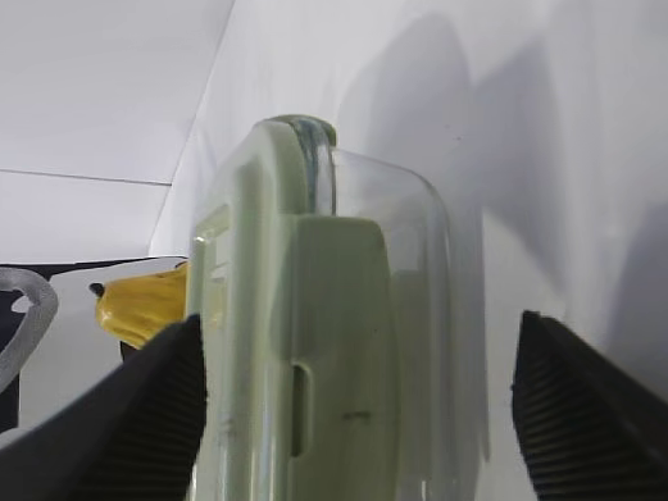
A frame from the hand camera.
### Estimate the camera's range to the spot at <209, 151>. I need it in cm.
Somewhere near 57.5 centimeters.

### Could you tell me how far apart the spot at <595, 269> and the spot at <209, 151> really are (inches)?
Around 19.2 inches.

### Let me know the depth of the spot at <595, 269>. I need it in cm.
It's about 12.5 centimeters away.

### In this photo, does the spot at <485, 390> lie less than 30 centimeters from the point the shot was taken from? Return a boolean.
true

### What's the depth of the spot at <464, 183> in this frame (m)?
0.174 meters or so.

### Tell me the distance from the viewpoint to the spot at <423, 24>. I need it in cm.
Estimated at 20.3 centimeters.

